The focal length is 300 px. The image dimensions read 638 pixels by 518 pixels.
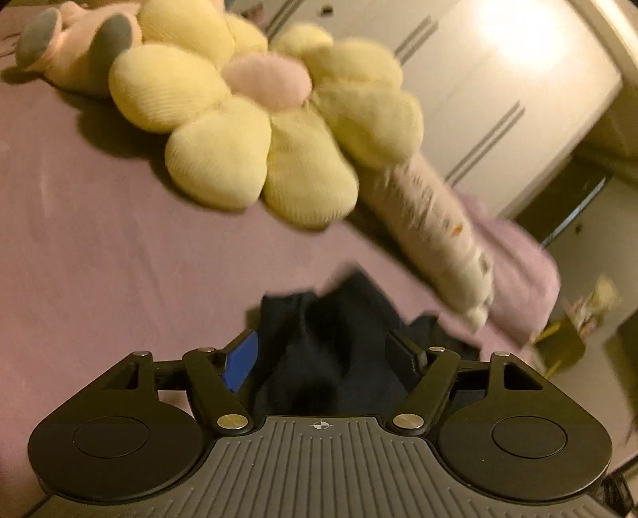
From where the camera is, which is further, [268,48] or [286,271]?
[268,48]

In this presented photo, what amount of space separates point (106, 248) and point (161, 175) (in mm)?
143

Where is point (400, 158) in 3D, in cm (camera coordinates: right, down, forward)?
(12.8, -17.2, 45.2)

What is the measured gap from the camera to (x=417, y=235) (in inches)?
21.28

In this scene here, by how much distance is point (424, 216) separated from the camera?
20.48 inches

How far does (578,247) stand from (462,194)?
7.849ft

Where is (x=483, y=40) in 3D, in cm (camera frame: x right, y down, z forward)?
(103.4, -143.6, 129.2)

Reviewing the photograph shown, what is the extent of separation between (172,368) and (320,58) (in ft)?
1.75

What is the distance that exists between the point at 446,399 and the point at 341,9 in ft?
6.97

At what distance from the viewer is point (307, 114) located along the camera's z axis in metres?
0.44

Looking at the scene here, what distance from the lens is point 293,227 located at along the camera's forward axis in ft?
1.45

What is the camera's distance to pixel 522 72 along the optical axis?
4.350ft

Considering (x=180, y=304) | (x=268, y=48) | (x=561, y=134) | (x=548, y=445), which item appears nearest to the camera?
(x=548, y=445)

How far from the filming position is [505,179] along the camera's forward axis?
173.8 centimetres

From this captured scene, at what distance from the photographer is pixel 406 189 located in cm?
50.6

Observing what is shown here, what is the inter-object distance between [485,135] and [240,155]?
6.212ft

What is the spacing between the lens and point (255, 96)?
0.41 m

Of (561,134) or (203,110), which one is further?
(561,134)

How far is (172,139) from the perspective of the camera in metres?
0.31

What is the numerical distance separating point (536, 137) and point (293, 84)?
196.3 centimetres

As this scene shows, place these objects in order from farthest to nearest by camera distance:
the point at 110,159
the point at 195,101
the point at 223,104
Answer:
the point at 223,104, the point at 195,101, the point at 110,159

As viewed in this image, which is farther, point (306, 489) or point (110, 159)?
point (110, 159)

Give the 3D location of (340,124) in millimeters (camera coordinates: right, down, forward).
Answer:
(29, -222, 438)
